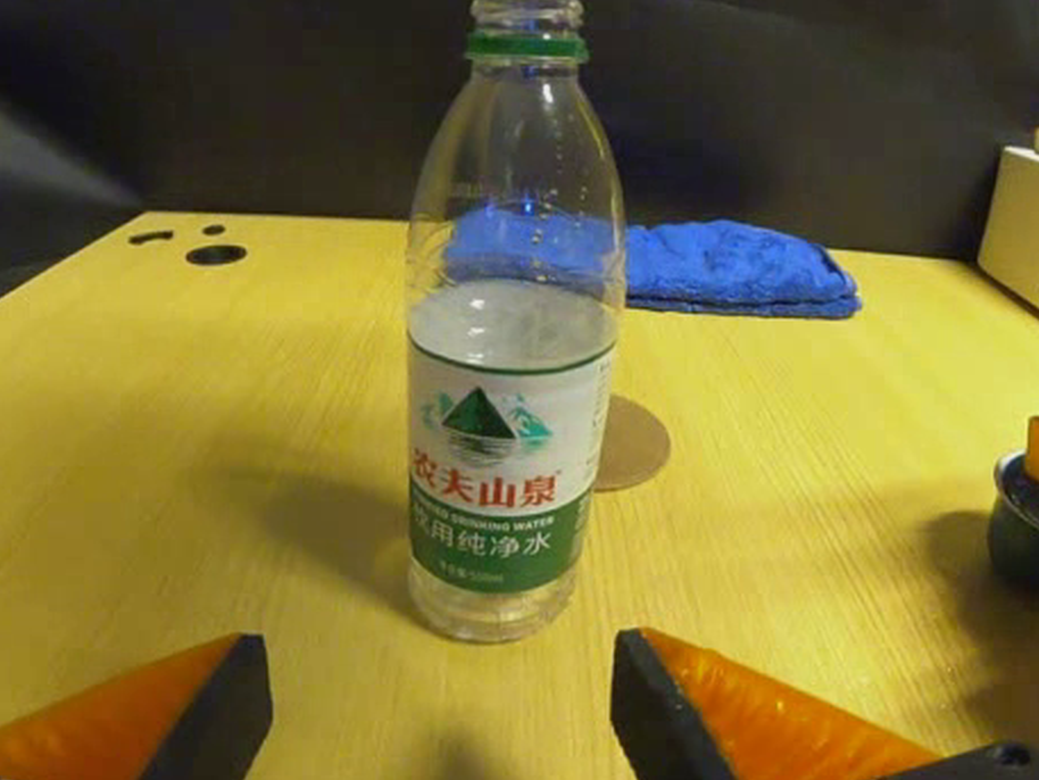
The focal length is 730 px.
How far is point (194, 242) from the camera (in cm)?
61.0
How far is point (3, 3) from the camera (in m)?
0.51
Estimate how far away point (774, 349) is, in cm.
46.6
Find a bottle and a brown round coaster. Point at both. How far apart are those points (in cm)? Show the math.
Bottle: at (512, 219), depth ≈ 17.4 cm
Brown round coaster: at (635, 446), depth ≈ 35.9 cm
Gap across the image ≈ 13.1 cm
Depth gap = 35.9 − 17.4 = 18.5 cm
Total distance = √(gap across the image² + depth gap²) = √(13.1² + 18.5²) = 22.7 cm
